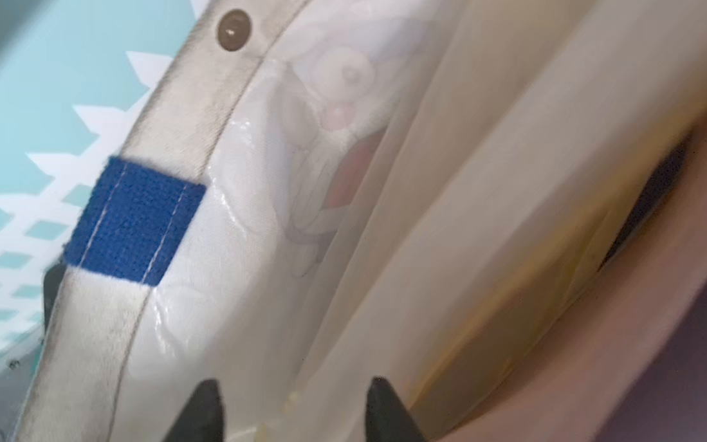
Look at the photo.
(1) In this image, which is closer: the spot at (x=238, y=365) or the spot at (x=132, y=73)?
Solution: Looks like the spot at (x=238, y=365).
(2) What's the depth to the spot at (x=417, y=47)?
Solution: 17.5 centimeters, roughly.
(3) What's the range from the camera to the spot at (x=251, y=74)?
Solution: It's roughly 15.3 centimeters from the lens.
(4) The spot at (x=185, y=198): more than 7 centimeters from the lens or not?
Solution: Yes
